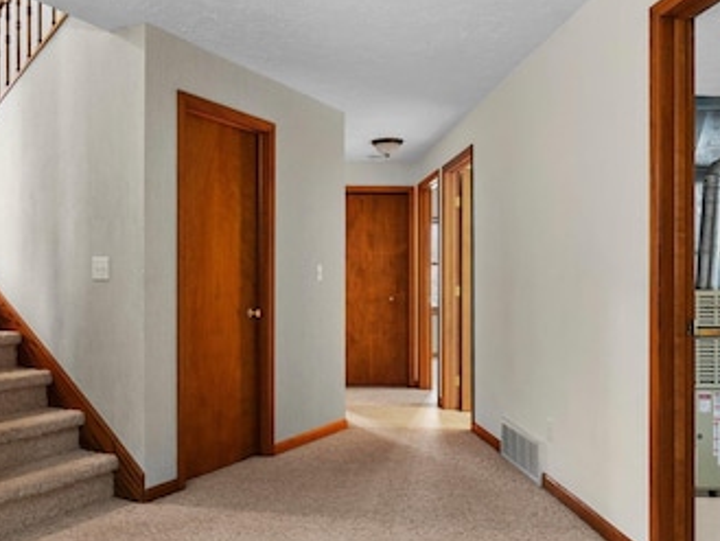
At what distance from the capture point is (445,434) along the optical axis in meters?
5.87

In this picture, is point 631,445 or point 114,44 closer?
point 631,445

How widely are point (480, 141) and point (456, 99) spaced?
344mm

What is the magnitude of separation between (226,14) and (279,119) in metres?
1.39

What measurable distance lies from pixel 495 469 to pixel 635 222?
2.08 metres

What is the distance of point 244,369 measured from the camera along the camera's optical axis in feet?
15.8

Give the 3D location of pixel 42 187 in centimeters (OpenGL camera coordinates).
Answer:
(-174, 46, -429)

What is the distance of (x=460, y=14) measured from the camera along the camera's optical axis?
384 cm

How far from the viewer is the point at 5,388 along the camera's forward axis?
3.84 metres

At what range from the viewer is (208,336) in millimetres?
4481

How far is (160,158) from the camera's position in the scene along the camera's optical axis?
3.98m

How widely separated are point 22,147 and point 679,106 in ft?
11.0

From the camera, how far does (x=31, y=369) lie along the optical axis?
4204 mm

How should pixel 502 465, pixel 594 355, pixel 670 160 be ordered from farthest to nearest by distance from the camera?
pixel 502 465, pixel 594 355, pixel 670 160

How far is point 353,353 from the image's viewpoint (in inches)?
332

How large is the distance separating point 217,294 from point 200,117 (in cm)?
100

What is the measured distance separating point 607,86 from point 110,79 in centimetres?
235

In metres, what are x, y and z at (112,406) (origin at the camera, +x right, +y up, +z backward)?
(-1.25, -0.68, -3.93)

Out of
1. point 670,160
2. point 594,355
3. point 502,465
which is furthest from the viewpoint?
point 502,465

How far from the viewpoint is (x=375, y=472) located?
181 inches

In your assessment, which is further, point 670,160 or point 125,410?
point 125,410

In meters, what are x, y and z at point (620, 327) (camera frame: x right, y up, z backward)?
(1.05, -0.23, -3.32)

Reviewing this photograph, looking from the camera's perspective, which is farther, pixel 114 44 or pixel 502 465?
pixel 502 465
